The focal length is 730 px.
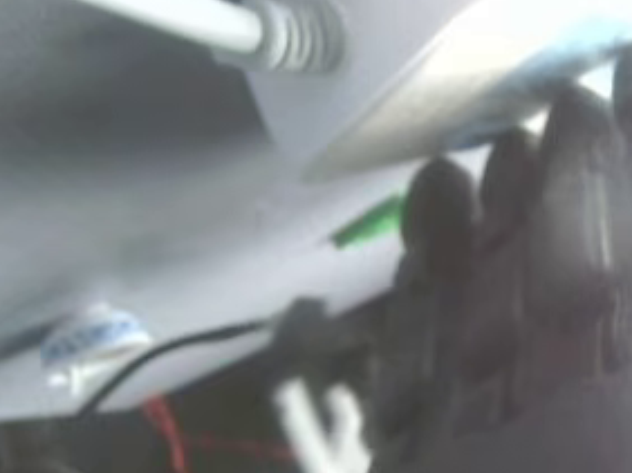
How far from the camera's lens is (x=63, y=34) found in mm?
141

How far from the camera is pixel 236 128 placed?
21.3 cm

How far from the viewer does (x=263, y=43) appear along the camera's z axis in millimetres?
133

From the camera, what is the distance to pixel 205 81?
179mm

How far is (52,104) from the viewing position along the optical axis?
0.532ft
